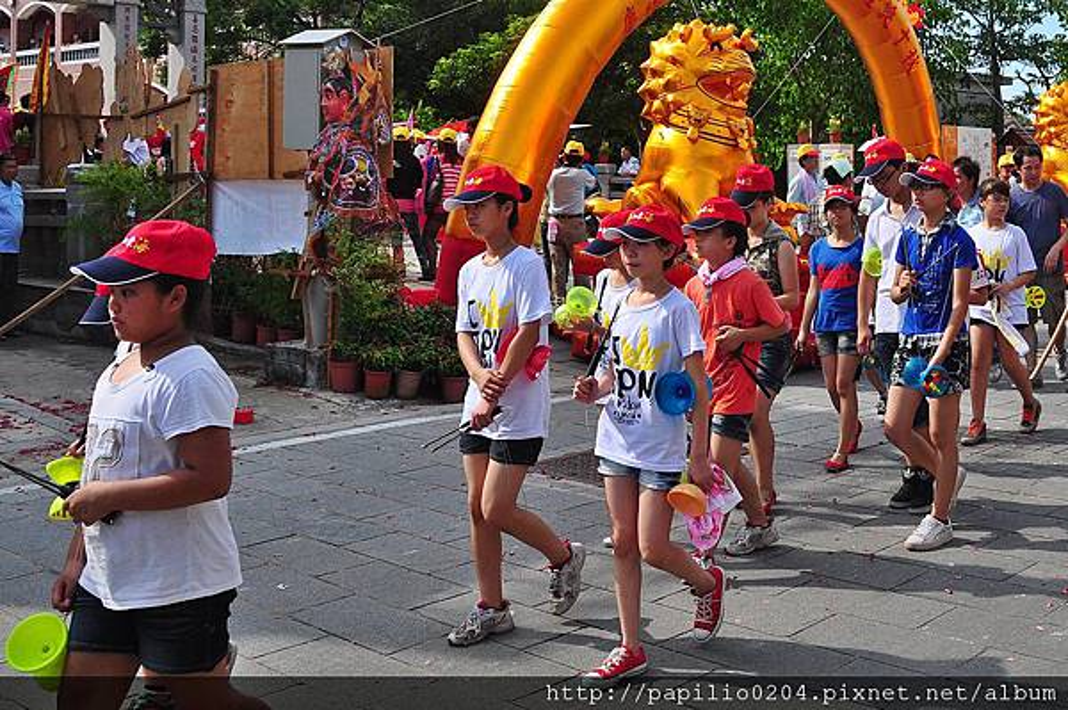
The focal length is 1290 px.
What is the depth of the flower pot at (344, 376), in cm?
1000.8
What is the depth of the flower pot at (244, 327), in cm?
1175.0
